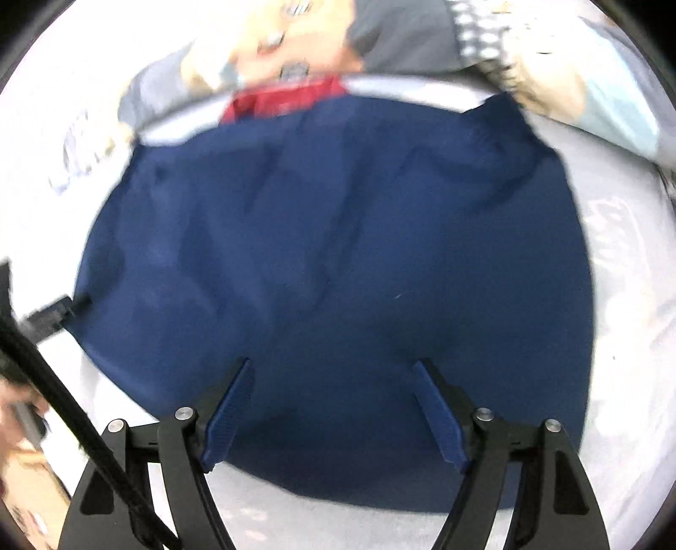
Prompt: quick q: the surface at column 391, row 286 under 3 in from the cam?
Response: nope

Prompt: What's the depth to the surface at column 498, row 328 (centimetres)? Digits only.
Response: 12.9

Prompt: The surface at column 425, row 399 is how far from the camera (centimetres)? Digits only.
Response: 9.9

